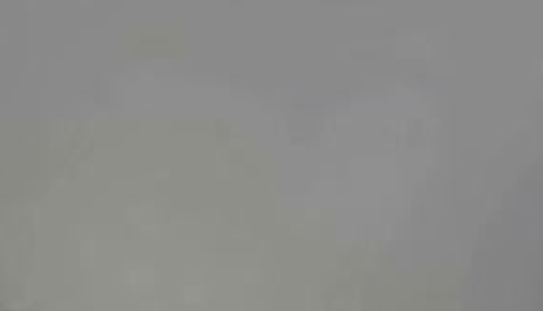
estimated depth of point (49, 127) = 61.2 centimetres.
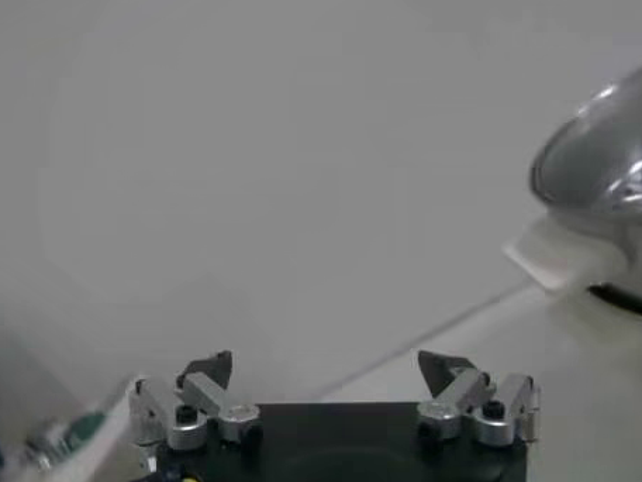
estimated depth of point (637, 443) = 36.5 centimetres.
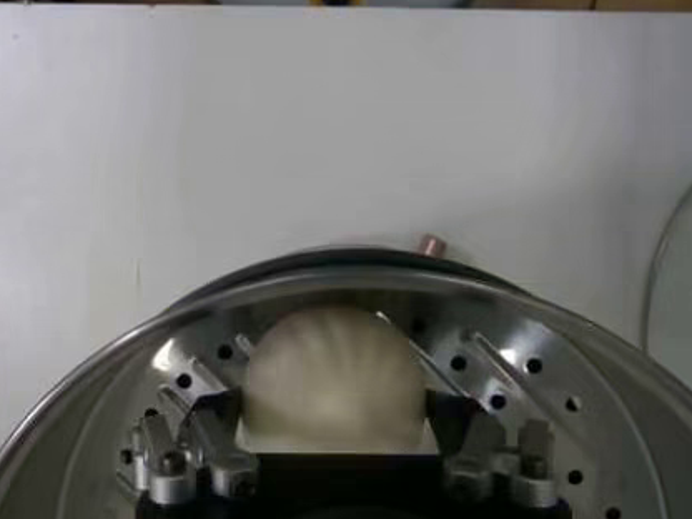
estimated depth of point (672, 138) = 38.7 centimetres.
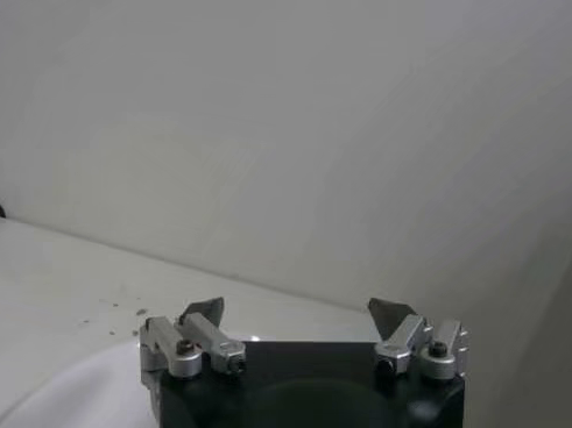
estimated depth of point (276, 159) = 54.2 centimetres.
